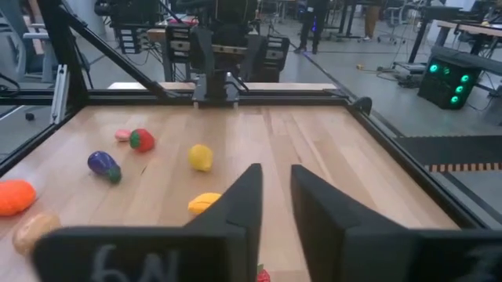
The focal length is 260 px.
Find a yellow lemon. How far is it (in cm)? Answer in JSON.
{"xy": [201, 153], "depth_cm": 44.2}
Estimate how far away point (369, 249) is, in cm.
5.0
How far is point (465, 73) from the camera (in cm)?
270.1
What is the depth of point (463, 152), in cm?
209.6
